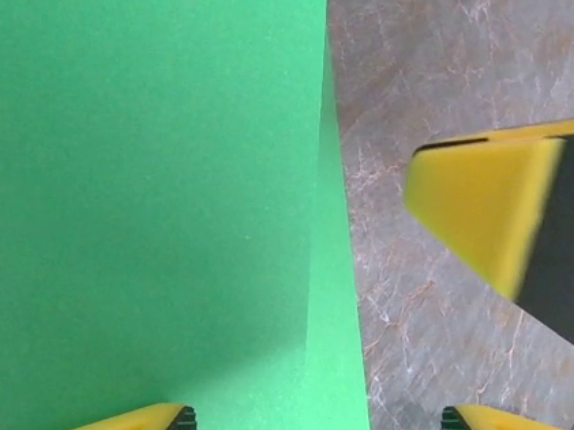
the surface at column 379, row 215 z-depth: 0.19 meters
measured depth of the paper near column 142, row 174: 0.09 meters
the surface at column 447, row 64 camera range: 0.23 meters
